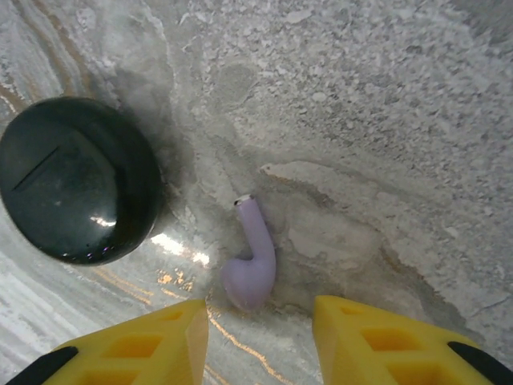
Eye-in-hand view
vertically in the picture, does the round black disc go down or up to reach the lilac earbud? Down
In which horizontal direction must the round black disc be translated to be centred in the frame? Right
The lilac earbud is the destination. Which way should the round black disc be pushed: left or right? Right
